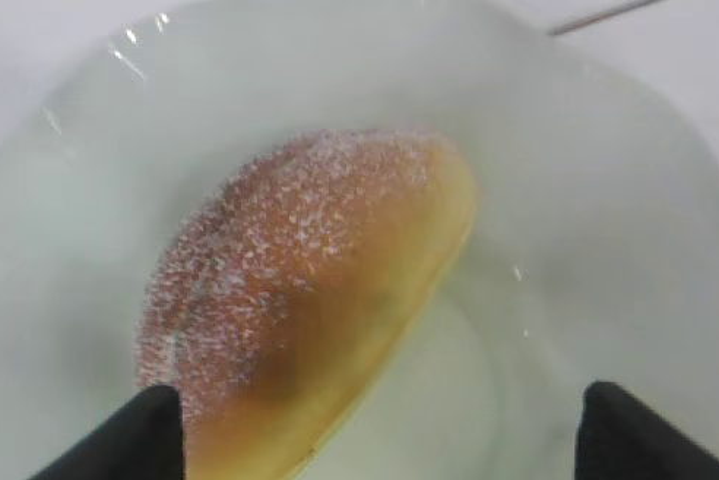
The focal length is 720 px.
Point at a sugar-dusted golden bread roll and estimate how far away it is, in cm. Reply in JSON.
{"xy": [307, 308], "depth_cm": 16.5}
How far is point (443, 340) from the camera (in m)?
0.223
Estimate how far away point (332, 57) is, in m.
0.199
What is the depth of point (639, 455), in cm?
9.5
